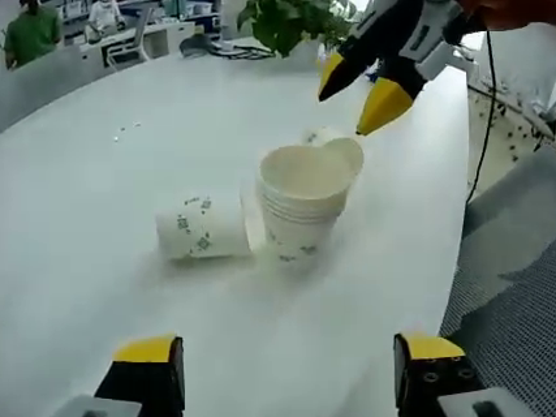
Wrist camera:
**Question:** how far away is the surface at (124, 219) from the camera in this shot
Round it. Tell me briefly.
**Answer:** I'd estimate 31 cm.

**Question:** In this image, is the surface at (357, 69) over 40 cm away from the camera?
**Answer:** No

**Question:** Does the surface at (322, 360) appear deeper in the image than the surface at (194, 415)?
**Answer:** Yes

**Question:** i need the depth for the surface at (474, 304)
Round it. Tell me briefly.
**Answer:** It's about 32 cm away.

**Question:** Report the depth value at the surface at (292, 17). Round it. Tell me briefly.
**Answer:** I'd estimate 64 cm.

